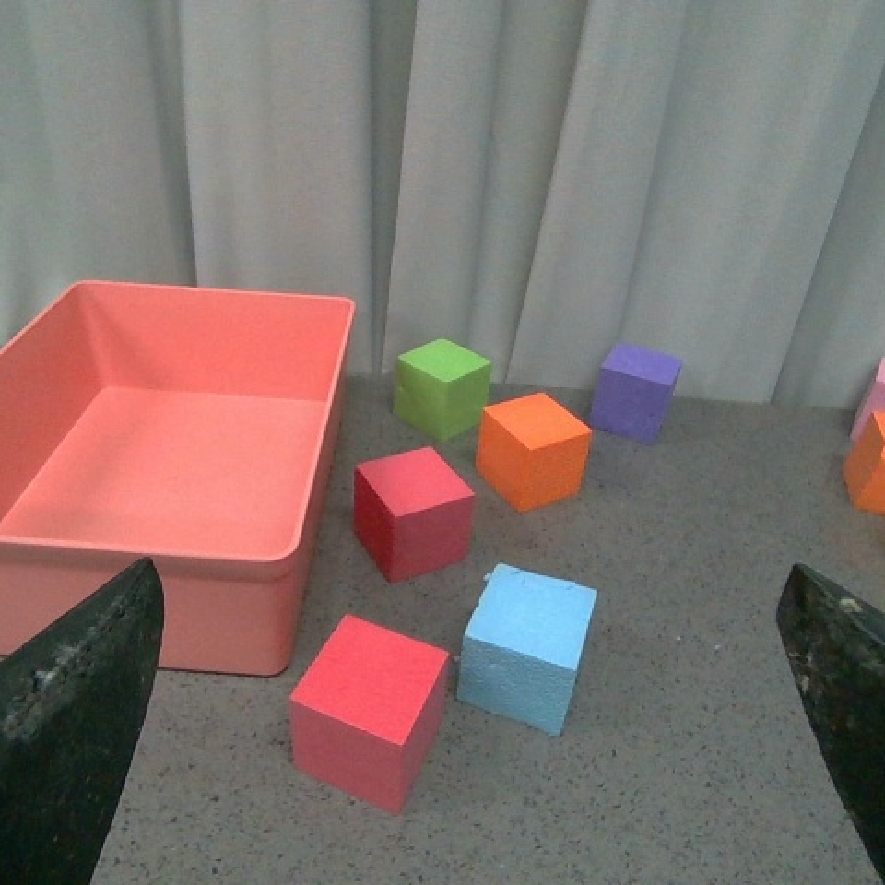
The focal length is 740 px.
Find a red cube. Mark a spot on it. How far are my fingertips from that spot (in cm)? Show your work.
Where the fingertips would meet: at (471, 587), depth ~ 10.2 cm
Red cube: at (412, 502), depth ~ 47.1 cm
Forward = object depth - fingertip depth = 47.1 - 10.2 = 36.9 cm
Right of the fingertips ~ 0.0 cm
Down from the fingertips ~ 1.3 cm
Straight-line distance = sqrt(forward**2 + right**2 + down**2) = sqrt(36.9**2 + 0.0**2 + 1.3**2) = 36.9 cm
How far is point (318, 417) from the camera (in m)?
0.65
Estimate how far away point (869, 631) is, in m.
0.08
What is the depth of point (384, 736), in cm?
32.9
